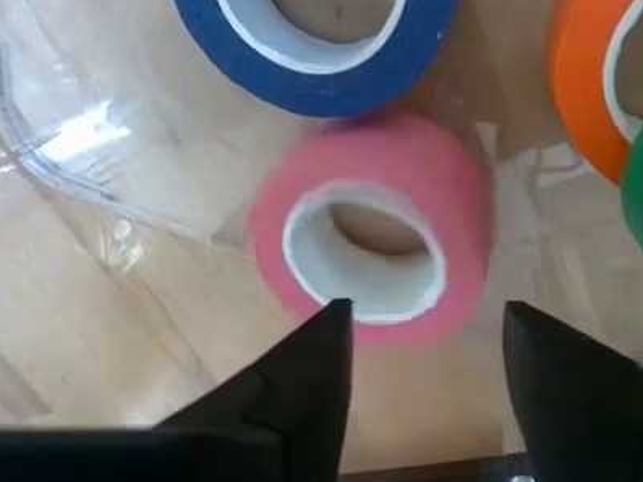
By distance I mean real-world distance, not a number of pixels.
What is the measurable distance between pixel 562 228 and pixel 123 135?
13.5cm

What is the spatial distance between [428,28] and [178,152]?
92 mm

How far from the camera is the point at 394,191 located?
0.419 ft

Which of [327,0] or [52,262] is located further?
[52,262]

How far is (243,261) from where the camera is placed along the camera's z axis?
7.14 inches

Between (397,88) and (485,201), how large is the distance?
0.151 ft

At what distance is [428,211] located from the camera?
12.8cm

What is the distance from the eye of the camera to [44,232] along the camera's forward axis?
7.82 inches

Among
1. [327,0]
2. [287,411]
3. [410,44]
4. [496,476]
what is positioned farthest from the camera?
[496,476]

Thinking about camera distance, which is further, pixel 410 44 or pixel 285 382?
pixel 410 44

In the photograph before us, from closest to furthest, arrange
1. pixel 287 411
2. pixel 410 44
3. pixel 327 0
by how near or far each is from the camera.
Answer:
pixel 287 411 → pixel 410 44 → pixel 327 0

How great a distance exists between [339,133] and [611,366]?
0.087 meters

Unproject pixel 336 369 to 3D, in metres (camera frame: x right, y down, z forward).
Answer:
(0.002, 0.020, 0.083)

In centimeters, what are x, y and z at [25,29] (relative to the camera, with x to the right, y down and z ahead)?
(-8.4, -6.1, 15.9)

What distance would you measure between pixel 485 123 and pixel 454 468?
14.2 cm

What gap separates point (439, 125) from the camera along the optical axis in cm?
13.9

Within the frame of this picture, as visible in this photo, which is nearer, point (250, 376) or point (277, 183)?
point (250, 376)

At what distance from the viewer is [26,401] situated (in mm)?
257

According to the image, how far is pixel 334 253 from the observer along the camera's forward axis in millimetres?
160

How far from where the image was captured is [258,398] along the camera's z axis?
6.6cm

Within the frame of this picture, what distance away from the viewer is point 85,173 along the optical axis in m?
0.180

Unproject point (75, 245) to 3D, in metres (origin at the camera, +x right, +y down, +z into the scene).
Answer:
(-0.087, 0.001, 0.198)
